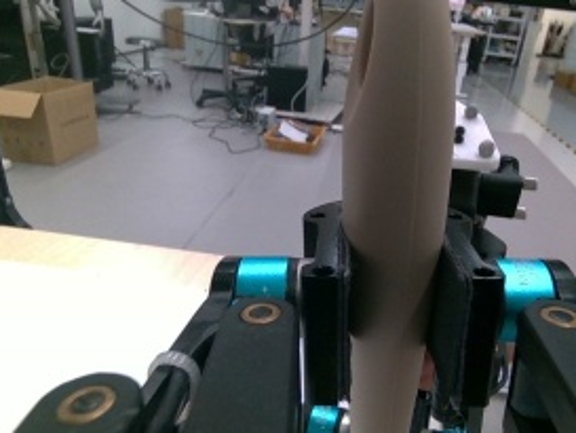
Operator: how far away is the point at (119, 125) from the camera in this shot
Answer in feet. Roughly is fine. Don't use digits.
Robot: eleven feet
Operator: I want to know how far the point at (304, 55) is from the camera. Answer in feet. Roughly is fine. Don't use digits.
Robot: twelve feet
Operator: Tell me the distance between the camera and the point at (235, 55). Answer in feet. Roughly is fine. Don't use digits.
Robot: thirteen feet
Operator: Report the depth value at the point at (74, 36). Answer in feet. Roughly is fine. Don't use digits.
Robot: eleven feet
